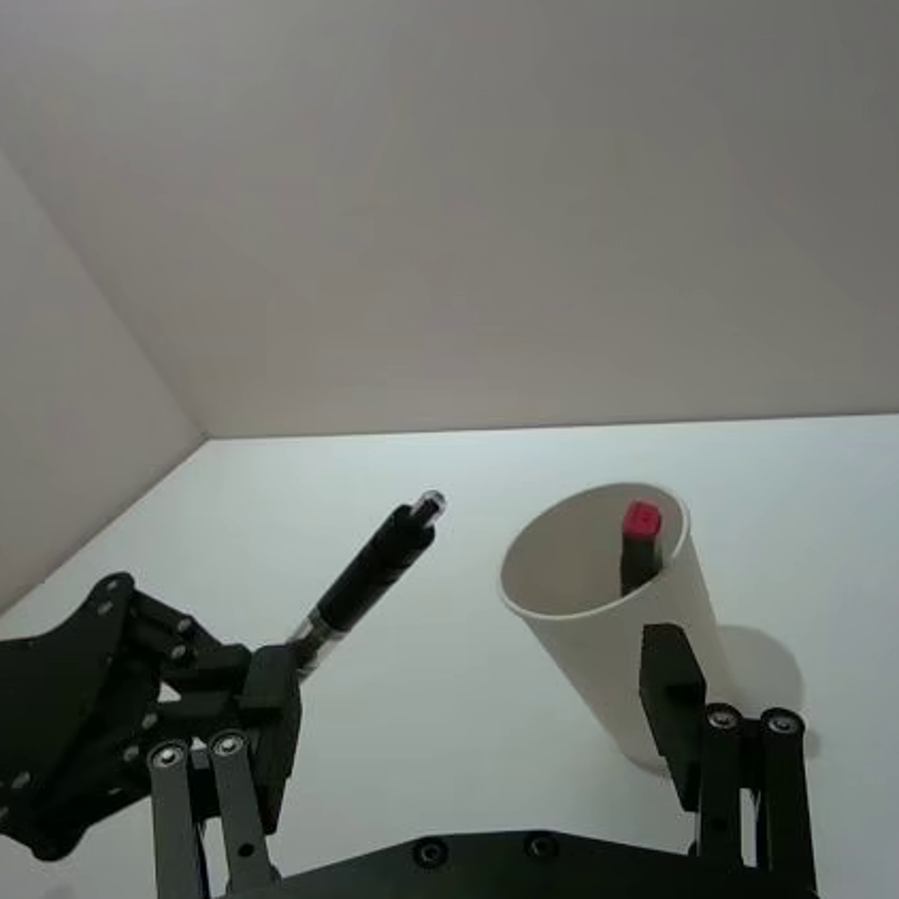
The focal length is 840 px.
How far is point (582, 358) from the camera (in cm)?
64.6
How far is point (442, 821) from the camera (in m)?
0.428
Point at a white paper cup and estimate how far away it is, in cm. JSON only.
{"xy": [561, 571], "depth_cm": 40.8}
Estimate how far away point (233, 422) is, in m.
1.003
